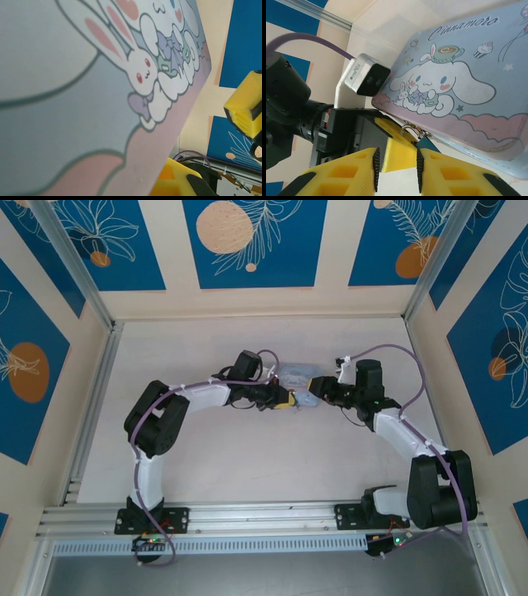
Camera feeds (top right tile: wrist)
> Side offset from my fingertips to the padlock at pixel <426, 144>?
A) right by 2.9 centimetres
B) left by 2.9 centimetres
A
> To get the tool pointing straight at the tin at pixel <462, 81>, which way do I go and by how much?
A) right by 5.4 centimetres; down by 2.4 centimetres
B) left by 5.4 centimetres; down by 2.4 centimetres
C) right by 5.4 centimetres; up by 2.4 centimetres
D) left by 5.4 centimetres; up by 2.4 centimetres
C
> How much does the wrist need to advance for the fingertips to be even with the padlock at pixel <426, 144>?
A) 9.0 centimetres
B) 5.6 centimetres
B
> How far is the tin at pixel <462, 81> beyond where the jaws currently end, along the gripper axis?
A) 43.1 centimetres
B) 22.2 centimetres
C) 11.4 centimetres
D) 5.8 centimetres
D
